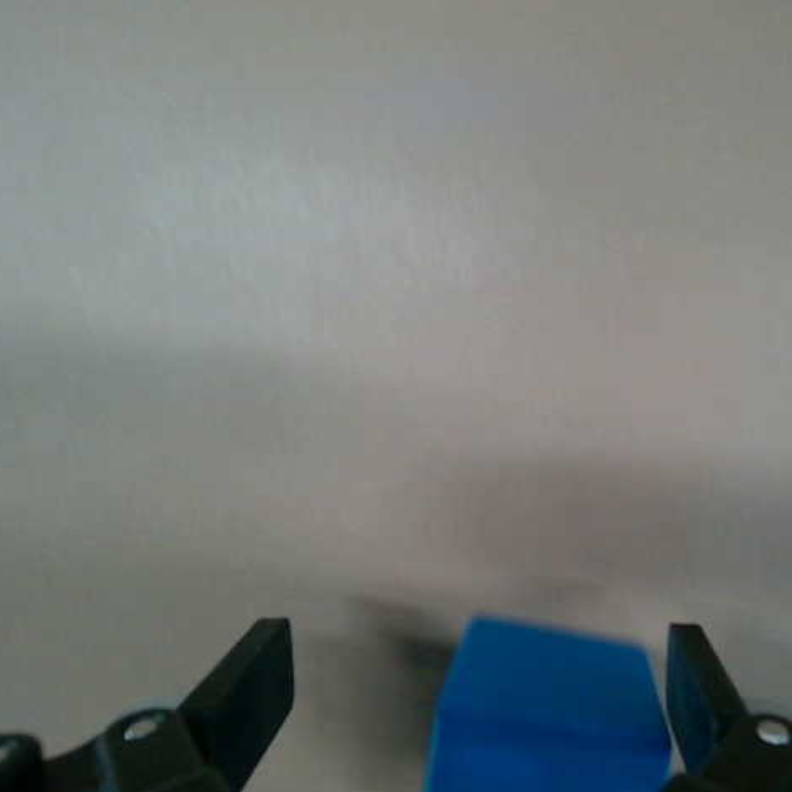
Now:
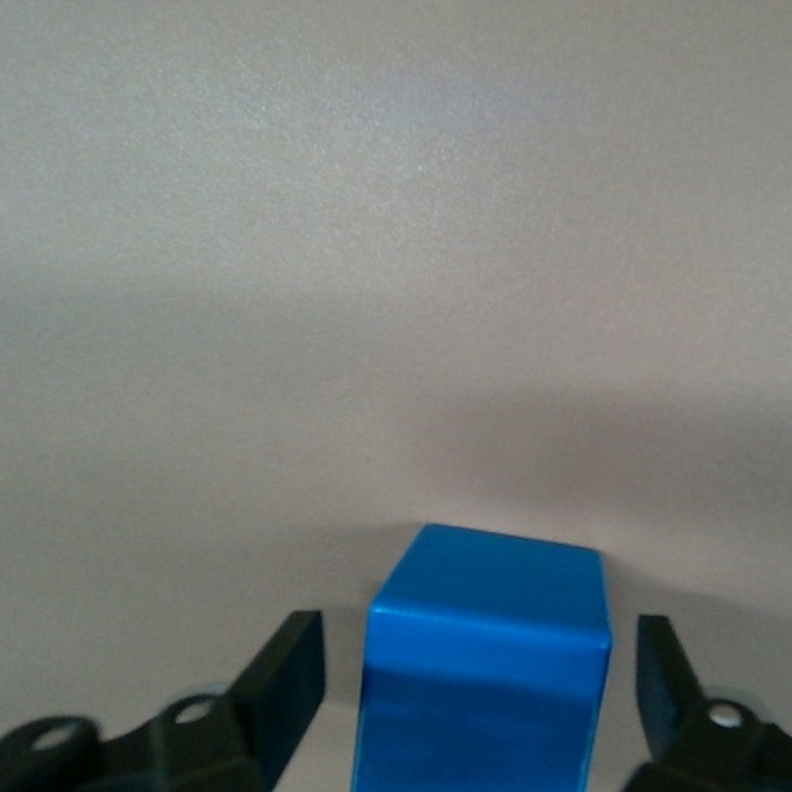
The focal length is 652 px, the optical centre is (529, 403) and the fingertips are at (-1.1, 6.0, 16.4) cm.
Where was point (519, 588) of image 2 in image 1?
[573, 685]
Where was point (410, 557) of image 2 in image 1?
[466, 653]
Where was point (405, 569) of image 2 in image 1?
[463, 665]
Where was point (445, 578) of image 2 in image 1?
[500, 675]
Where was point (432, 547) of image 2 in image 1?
[484, 643]
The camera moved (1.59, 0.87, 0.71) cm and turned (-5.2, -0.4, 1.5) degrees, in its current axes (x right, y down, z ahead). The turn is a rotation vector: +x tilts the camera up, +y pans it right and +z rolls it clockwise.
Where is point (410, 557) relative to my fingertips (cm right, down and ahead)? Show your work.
In image 1: (466, 653)
Lens distortion: small
With the camera's turn undone = (466, 653) rotated by (5.2, 0.4, -1.5) degrees = (478, 589)
Disparity in x = 478 - 410 = 68 px
Pixels from centre = 478 - 529 = -51 px
Depth = (focal length * move right - pixels from centre * move ahead) / disparity = (652 * 1.59 - (-51) * 0.71) / 68 = (1036.68 - (-36.21)) / 68 = 1072.89 / 68 = 15.8 cm
Right of the camera = (x - centre x) * depth / focal length = (410 - 529) * 15.8 / 652 = -2.9 cm
Down from the camera = (y - centre y) * depth / focal length = (557 - 403) * 15.8 / 652 = 3.7 cm
From the fingertips = (right, down, depth) - fingertips = (-2.9, 3.7, 15.8) - (-1.1, 6.0, 16.4) = (-1.8, -2.3, -0.6) cm
Between the fingers? no
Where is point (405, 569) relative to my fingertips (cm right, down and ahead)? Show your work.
In image 1: (463, 665)
Lens distortion: small
With the camera's turn undone = (463, 665) rotated by (5.2, 0.4, -1.5) degrees = (475, 600)
Disparity in x = 475 - 405 = 70 px
Pixels from centre = 475 - 529 = -54 px
Depth = (focal length * move right - pixels from centre * move ahead) / disparity = (652 * 1.59 - (-54) * 0.71) / 70 = (1036.68 - (-38.34)) / 70 = 1075.02 / 70 = 15.4 cm
Right of the camera = (x - centre x) * depth / focal length = (405 - 529) * 15.4 / 652 = -2.9 cm
Down from the camera = (y - centre y) * depth / focal length = (569 - 403) * 15.4 / 652 = 3.9 cm
From the fingertips = (right, down, depth) - fingertips = (-2.9, 3.9, 15.4) - (-1.1, 6.0, 16.4) = (-1.8, -2.1, -1.0) cm
Between the fingers? no
